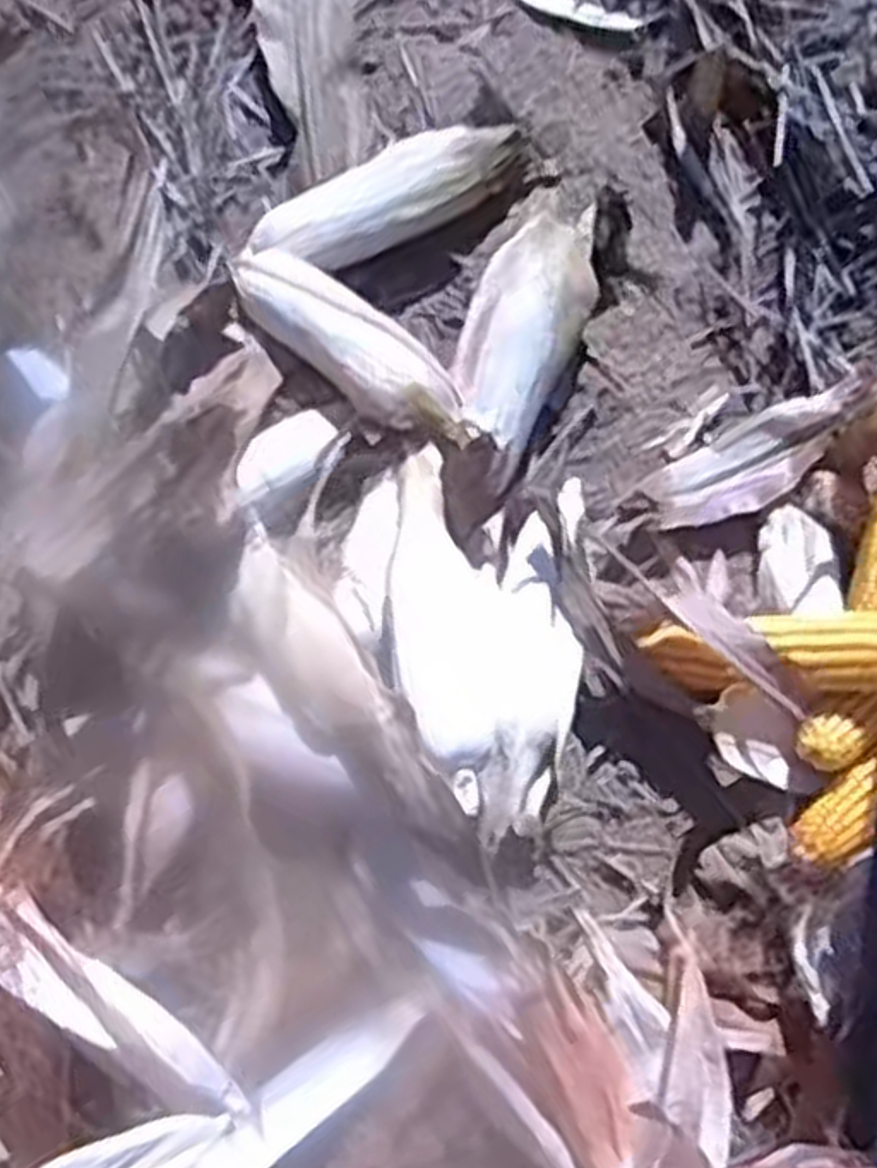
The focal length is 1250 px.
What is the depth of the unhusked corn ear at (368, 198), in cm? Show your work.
Endpoints: (286, 254), (517, 129)
Real span ~ 19.8 cm
Span in pixels = sqrt((517 - 286)**2 + (254 - 129)**2) = 263 px
Distance = focal length * real span / span in pixels = 1250 * 19.8 / 263 = 94.1 cm
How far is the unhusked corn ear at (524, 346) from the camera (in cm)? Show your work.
Endpoints: (591, 198), (487, 437)
Real span ~ 19.0 cm
Span in pixels = sqrt((591 - 487)**2 + (437 - 198)**2) = 261 px
Distance = focal length * real span / span in pixels = 1250 * 19.0 / 261 = 91.0 cm
